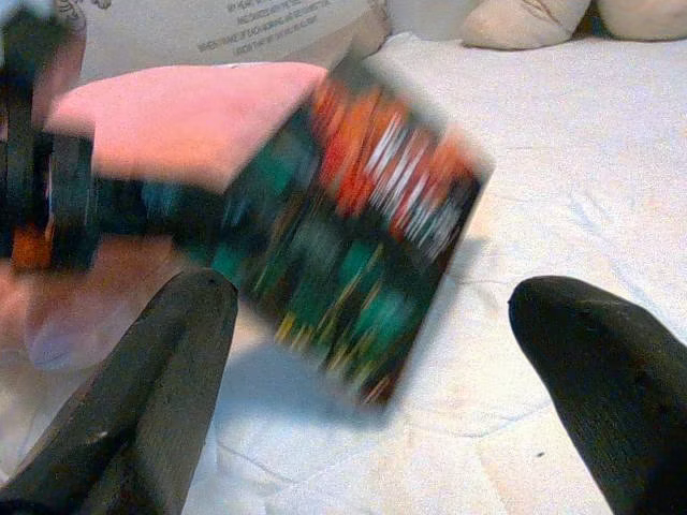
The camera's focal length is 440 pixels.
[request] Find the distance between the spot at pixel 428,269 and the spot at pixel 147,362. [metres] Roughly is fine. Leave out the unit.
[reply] 0.22
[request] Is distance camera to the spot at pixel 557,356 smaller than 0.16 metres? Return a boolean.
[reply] True
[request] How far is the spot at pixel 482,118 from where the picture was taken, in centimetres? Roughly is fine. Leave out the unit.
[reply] 62
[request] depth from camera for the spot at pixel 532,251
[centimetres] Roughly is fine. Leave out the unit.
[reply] 36
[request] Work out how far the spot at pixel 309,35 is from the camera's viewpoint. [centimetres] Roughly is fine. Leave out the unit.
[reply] 84
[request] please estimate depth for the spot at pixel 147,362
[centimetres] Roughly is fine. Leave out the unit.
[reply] 6
